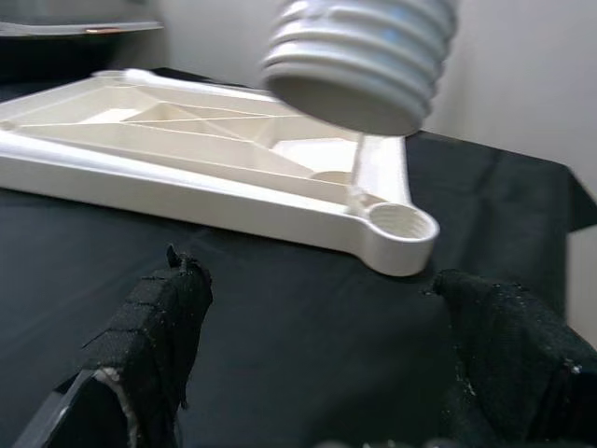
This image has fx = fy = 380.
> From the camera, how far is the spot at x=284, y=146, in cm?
46.2 centimetres
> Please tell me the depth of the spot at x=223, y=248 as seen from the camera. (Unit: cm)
28.8 centimetres
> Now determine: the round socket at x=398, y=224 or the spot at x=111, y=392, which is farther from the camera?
The round socket at x=398, y=224
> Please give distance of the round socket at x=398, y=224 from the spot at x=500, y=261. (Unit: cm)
8.7 centimetres
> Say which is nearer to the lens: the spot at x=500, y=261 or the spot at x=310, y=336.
The spot at x=310, y=336
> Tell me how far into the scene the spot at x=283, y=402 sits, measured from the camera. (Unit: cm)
18.2 centimetres
